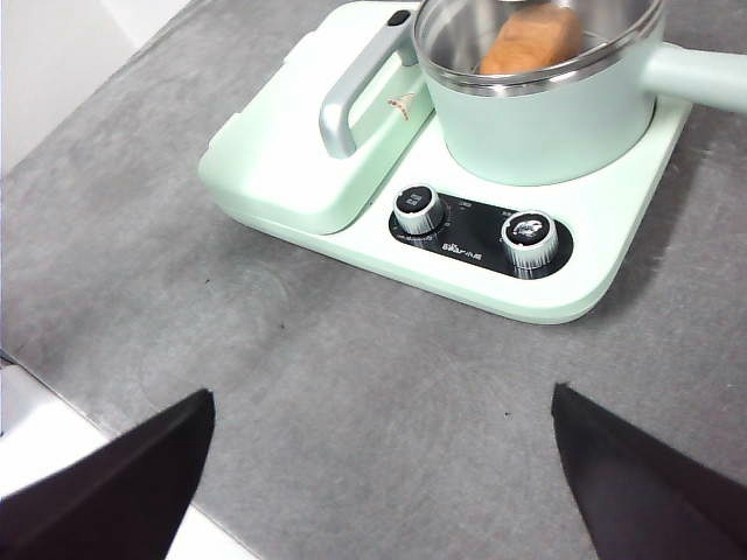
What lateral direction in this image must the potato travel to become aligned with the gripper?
left

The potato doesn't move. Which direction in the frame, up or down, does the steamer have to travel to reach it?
up

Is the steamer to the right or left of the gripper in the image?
right

